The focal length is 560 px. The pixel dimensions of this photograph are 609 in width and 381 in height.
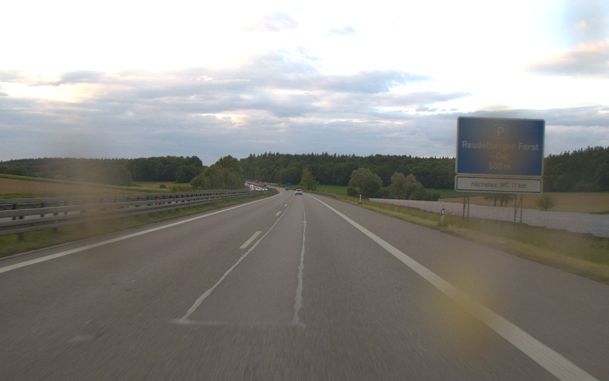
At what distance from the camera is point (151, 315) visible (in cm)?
682

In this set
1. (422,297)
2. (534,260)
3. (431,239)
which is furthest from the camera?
(431,239)

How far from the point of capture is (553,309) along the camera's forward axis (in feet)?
23.8

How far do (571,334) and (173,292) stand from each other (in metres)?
5.35

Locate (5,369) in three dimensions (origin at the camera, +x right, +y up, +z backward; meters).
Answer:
(-2.48, -1.42, -4.76)

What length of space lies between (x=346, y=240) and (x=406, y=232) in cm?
386

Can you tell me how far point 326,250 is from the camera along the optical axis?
45.9 feet

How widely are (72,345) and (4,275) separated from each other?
5078mm

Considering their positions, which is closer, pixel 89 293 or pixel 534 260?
pixel 89 293

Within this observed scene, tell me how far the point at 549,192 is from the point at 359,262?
15.0m

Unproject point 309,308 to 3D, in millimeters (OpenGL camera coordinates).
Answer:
(63, -1438, -7258)

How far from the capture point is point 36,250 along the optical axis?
13642 mm

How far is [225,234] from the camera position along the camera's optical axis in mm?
18818

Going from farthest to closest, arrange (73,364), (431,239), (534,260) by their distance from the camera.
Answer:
(431,239)
(534,260)
(73,364)

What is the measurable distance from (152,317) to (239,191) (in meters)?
60.4

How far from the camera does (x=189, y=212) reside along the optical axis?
32.2 m

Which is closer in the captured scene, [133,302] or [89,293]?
[133,302]

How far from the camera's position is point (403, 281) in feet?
31.0

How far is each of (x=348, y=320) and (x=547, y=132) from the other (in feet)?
70.6

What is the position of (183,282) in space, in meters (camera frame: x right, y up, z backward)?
(-1.95, -1.41, -9.14)

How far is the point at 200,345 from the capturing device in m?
5.57

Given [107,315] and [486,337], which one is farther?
[107,315]

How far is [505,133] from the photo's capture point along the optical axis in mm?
25438
